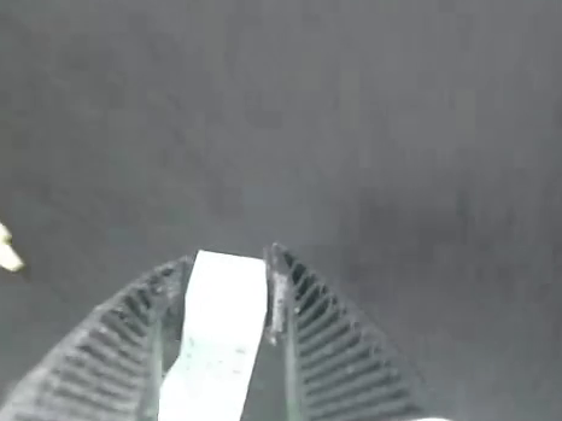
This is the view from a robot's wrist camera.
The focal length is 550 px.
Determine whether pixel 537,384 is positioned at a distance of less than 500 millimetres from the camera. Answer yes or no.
yes
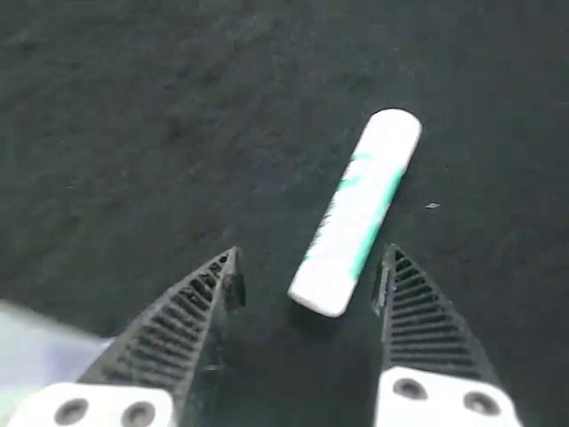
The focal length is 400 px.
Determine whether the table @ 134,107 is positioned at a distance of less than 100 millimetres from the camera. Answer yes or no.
no
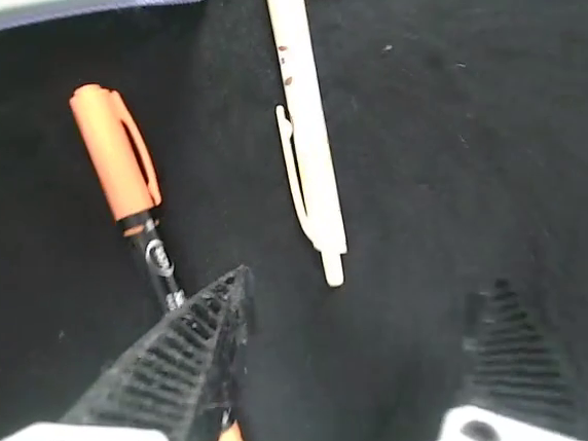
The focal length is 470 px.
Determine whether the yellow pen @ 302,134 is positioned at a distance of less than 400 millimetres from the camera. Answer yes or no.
yes
